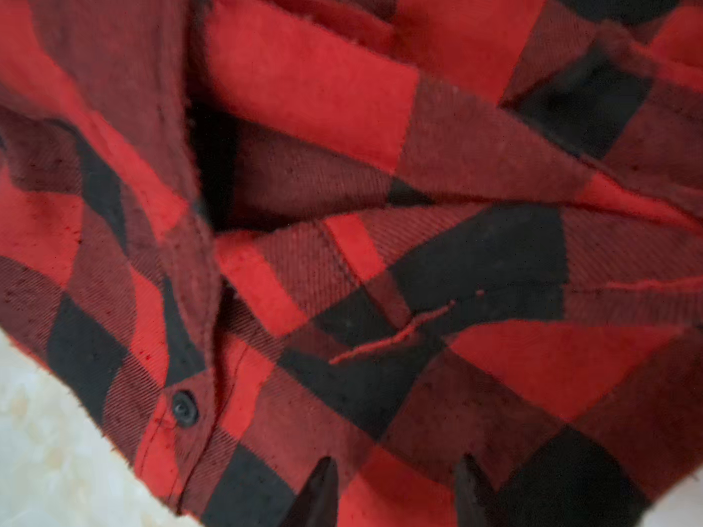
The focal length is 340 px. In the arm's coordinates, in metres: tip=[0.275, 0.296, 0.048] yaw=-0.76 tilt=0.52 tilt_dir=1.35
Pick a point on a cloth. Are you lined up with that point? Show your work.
Cloth: at (391, 227)
Going straight down, the gripper lands at: (399, 454)
Offset right in the picture: about 0.004 m
Offset up in the picture: about 0.063 m
Picture right, in the arm's axes = (cos(yaw), sin(yaw)) = (cos(-0.76), sin(-0.76)) = (0.725, -0.689)
Picture up, in the arm's axes = (-sin(yaw), cos(yaw)) = (0.689, 0.725)
Move = offset right * picture right + offset up * picture up = 0.004 * (0.725, -0.689) + 0.063 * (0.689, 0.725) = (0.046, 0.043) m
Target = tip + move = (0.275, 0.296) + (0.046, 0.043) = (0.321, 0.339) m
Length of the move = sqrt(0.046^2 + 0.043^2) = 0.063 m
Lined up (within 0.02 m)? 0.063 >= 0.02, so no
